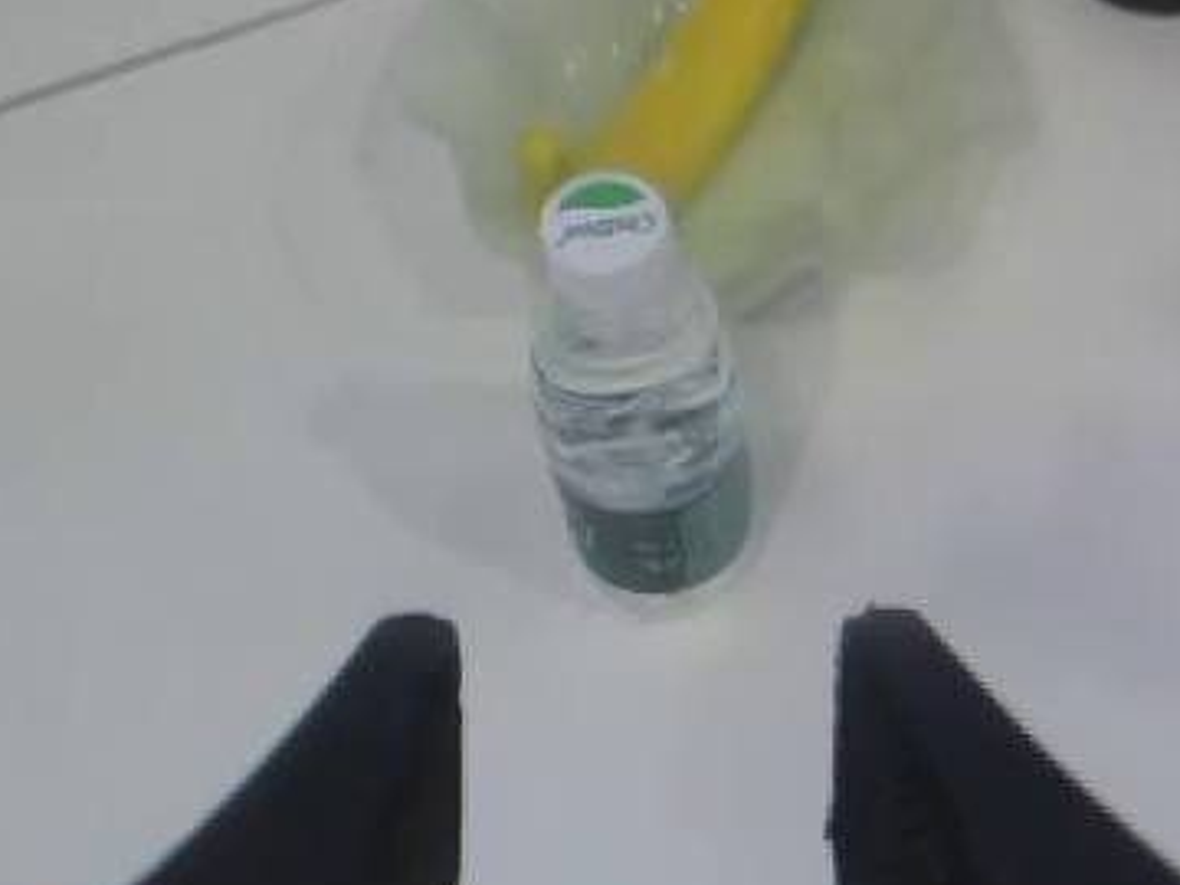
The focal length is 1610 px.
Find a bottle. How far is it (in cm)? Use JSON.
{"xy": [637, 398], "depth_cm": 40.9}
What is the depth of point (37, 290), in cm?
61.6
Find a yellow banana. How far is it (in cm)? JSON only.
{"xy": [703, 86], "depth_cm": 57.9}
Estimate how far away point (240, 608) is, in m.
0.534
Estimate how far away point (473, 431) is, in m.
0.561
